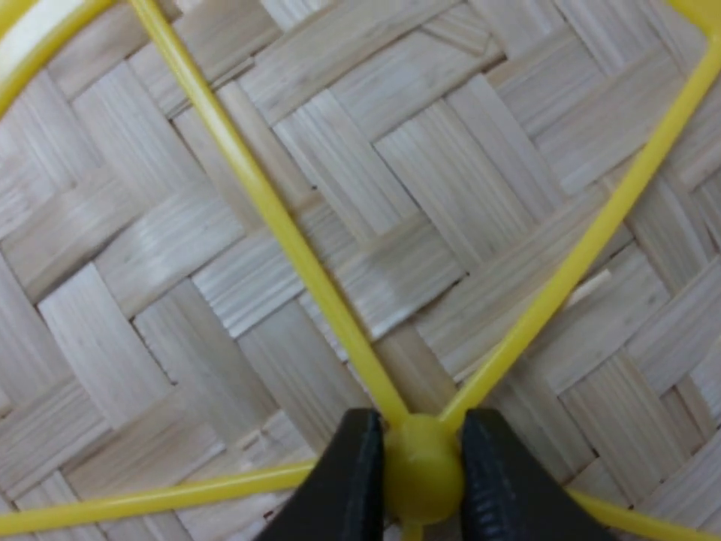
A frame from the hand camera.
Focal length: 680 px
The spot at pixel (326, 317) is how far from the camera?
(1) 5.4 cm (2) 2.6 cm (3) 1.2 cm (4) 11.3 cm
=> 4
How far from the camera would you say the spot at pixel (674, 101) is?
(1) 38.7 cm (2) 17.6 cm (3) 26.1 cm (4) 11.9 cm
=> 4
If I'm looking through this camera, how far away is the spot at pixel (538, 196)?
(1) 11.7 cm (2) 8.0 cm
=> 1
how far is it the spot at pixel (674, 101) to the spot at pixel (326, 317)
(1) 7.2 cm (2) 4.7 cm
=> 1
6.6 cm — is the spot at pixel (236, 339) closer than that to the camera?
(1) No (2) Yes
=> 1
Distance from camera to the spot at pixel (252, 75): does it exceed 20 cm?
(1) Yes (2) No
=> 2
